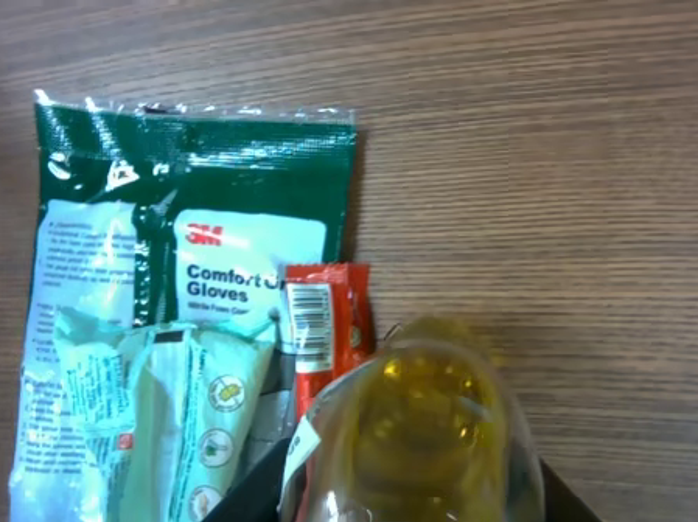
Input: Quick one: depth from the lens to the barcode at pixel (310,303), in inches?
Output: Around 7.4 in.
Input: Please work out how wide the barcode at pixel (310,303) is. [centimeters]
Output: About 1.4 cm, judging by the image.
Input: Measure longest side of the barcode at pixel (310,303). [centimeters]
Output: Estimated 3.2 cm.
